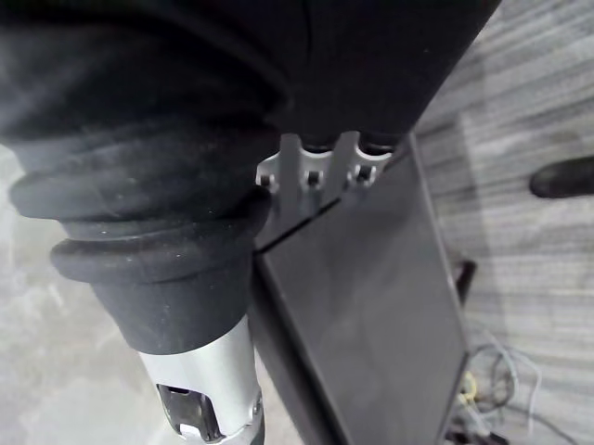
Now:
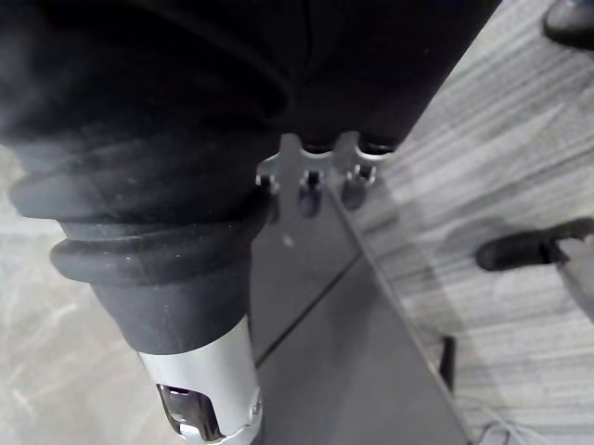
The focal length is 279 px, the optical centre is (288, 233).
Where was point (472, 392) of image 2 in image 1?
[478, 316]
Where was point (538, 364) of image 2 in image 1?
[556, 299]
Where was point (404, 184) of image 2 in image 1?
[471, 82]
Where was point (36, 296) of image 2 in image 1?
hidden
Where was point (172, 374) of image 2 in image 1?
on the gripper
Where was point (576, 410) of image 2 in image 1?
[579, 347]
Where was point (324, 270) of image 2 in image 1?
hidden
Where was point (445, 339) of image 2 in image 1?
[465, 264]
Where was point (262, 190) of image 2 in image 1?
on the gripper
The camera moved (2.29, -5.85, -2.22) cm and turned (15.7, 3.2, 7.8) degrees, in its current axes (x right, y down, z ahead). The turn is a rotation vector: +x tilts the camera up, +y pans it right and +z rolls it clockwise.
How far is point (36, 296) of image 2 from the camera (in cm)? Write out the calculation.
Match in image 1: hidden, so can't triangulate
Estimated depth ≈ 15.4 cm
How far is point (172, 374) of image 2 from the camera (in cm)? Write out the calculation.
Match in image 1: it moves with the camera, so can't triangulate
Estimated depth ≈ 6.4 cm
